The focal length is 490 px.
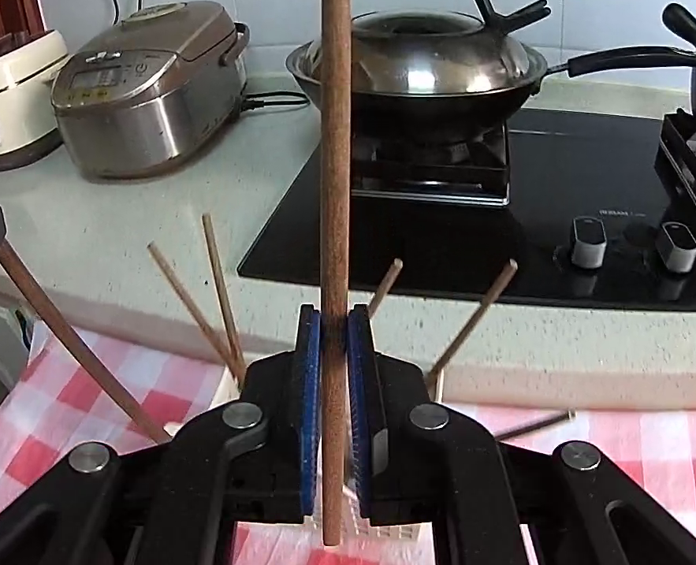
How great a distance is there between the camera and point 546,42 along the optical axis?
0.720 m

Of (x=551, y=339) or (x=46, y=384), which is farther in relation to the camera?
(x=46, y=384)

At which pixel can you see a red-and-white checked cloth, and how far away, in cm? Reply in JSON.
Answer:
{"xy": [66, 391], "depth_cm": 49.8}

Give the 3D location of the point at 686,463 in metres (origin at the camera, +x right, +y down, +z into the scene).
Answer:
(0.322, 0.189, 0.362)

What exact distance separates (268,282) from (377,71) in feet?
0.778

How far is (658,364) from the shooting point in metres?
0.348

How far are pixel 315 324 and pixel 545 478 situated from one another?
0.211 ft

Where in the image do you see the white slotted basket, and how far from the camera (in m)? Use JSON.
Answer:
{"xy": [395, 533], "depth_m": 0.346}

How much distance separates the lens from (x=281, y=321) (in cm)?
43.8

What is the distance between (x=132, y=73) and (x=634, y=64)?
633 mm

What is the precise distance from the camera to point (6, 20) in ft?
2.787

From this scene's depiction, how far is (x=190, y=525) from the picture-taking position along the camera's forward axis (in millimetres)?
60

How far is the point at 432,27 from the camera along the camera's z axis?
477 millimetres

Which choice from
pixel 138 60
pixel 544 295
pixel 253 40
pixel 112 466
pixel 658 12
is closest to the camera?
pixel 112 466

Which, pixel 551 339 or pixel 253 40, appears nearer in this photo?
pixel 551 339

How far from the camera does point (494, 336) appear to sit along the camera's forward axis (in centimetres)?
40.1

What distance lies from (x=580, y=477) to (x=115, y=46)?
0.735 metres

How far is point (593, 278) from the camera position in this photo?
430 mm

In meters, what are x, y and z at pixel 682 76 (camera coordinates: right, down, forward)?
(0.625, -0.345, 0.677)
